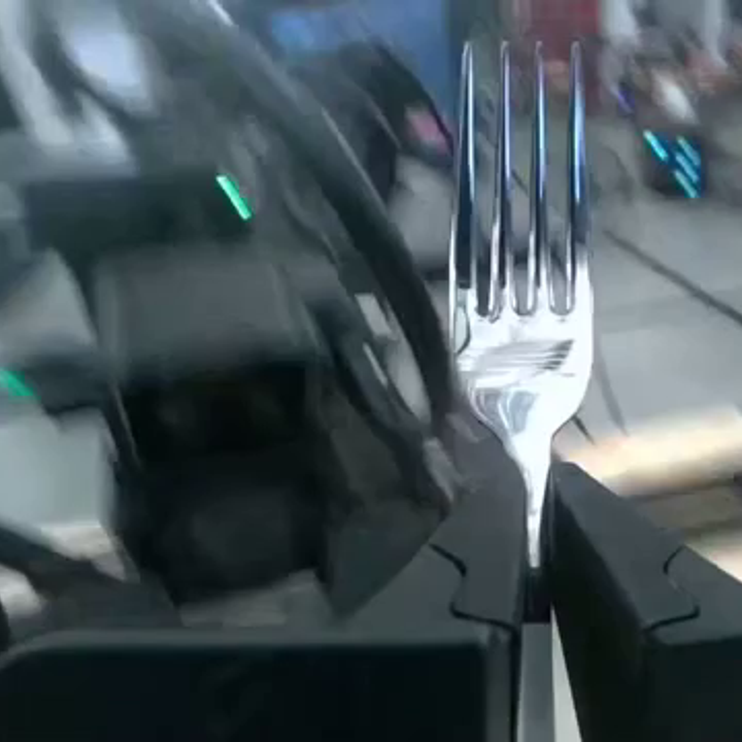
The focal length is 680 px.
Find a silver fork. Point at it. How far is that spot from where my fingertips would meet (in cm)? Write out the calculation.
Where the fingertips would meet: at (539, 491), depth: about 10.9 cm
Silver fork: at (522, 330), depth: about 11.9 cm
Forward = object depth - fingertip depth = 11.9 - 10.9 = 1.0 cm
Right of the fingertips: about -0.2 cm
Down from the fingertips: about -2.6 cm
Total distance = sqrt(forward^2 + right^2 + down^2) = sqrt(1.0^2 + (-0.2)^2 + (-2.6)^2) = 2.8 cm
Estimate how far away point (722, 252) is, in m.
4.47
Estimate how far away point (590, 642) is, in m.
0.08
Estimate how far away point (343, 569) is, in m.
0.17
